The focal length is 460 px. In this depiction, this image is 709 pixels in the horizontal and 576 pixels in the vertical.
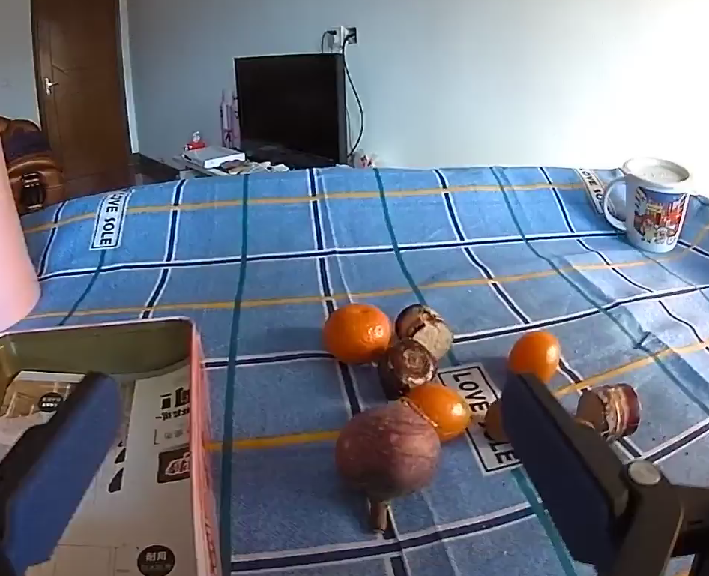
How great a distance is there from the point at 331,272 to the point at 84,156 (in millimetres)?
4331

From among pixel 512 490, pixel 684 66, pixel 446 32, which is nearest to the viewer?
pixel 512 490

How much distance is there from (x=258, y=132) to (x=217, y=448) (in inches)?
81.20

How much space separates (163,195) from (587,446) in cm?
50.3

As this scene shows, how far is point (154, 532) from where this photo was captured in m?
0.19

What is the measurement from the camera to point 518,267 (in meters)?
0.45

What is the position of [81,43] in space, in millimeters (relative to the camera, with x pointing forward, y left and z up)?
(3260, 2519, 2253)

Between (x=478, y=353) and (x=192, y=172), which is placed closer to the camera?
(x=478, y=353)

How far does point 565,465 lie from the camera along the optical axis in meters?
0.08

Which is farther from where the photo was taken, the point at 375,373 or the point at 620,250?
the point at 620,250

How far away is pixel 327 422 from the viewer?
26.7 centimetres

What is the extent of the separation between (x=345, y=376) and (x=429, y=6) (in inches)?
59.53

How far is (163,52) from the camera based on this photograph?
3.06 meters

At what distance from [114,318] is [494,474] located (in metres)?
0.32

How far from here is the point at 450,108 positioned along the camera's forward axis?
4.874 ft

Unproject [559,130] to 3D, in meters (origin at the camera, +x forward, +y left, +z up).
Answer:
(1.233, -0.632, 0.457)

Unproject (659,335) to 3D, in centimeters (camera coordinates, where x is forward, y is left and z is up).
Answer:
(32.8, -26.1, -4.6)

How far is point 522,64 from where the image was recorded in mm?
1235

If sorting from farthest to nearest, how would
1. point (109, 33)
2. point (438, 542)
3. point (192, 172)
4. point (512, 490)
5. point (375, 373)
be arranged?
point (109, 33) > point (192, 172) > point (375, 373) > point (512, 490) > point (438, 542)

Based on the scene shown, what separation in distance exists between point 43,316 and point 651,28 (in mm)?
1426

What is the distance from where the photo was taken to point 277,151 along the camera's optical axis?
2.03 meters

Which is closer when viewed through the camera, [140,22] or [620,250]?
[620,250]

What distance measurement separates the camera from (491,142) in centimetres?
142.2
